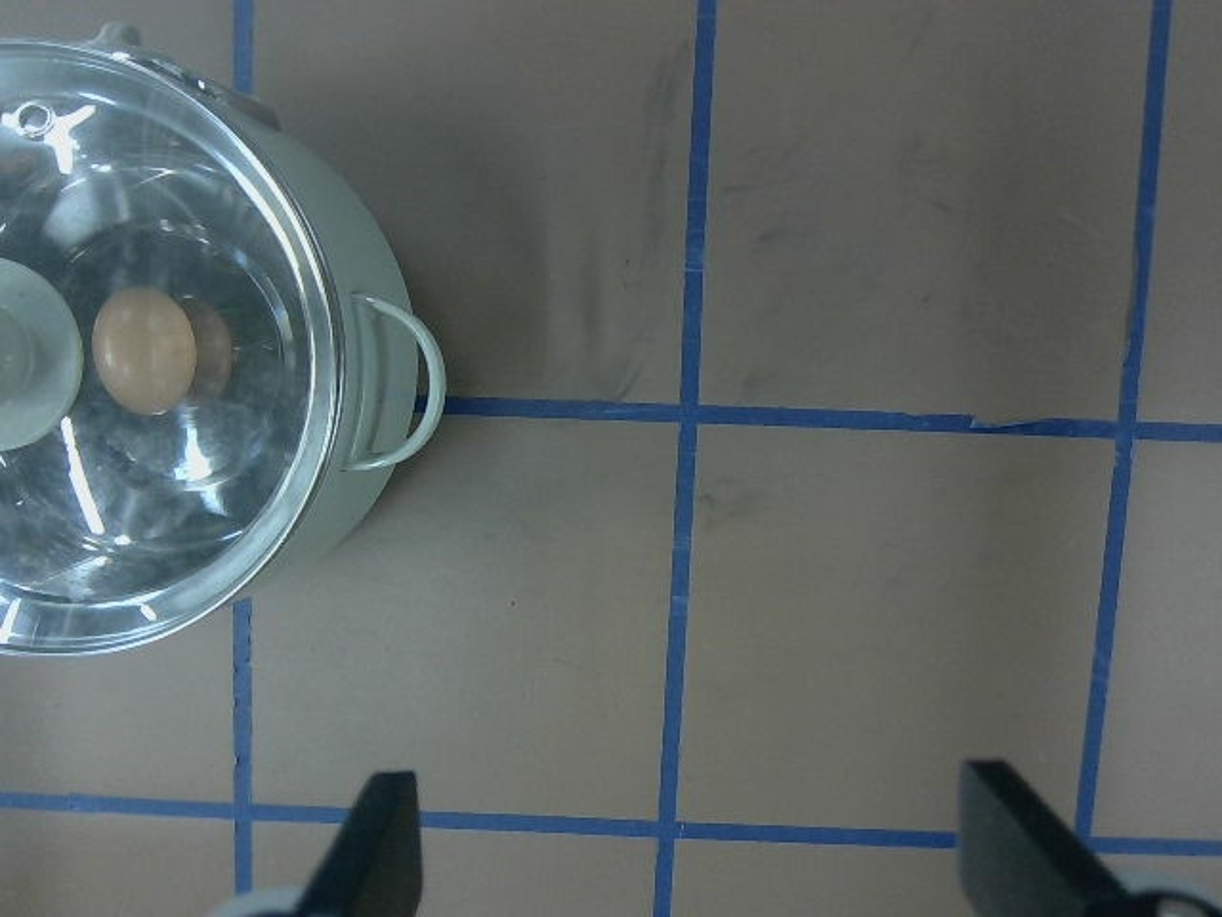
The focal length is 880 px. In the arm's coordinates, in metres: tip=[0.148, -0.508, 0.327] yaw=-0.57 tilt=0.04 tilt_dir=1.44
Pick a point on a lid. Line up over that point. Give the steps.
Lid: at (172, 373)
Spot straight below the gripper: (650, 532)
Error right in the image ≈ -0.218 m
Error up in the image ≈ 0.087 m
Image right, in the arm's axes = (cos(yaw), sin(yaw)) = (cos(-0.57), sin(-0.57)) = (0.842, -0.540)
Image up, in the arm's axes = (-sin(yaw), cos(yaw)) = (0.540, 0.842)
Move = error right × image right + error up × image up = -0.218 × (0.842, -0.540) + 0.087 × (0.540, 0.842) = (-0.137, 0.191) m
New position = tip + move = (0.148, -0.508) + (-0.137, 0.191) = (0.011, -0.317) m
Distance to move = √((-0.137)² + 0.191²) = 0.235 m
Lined up before moving (within 0.02 m)? 0.235 ≥ 0.02, so no
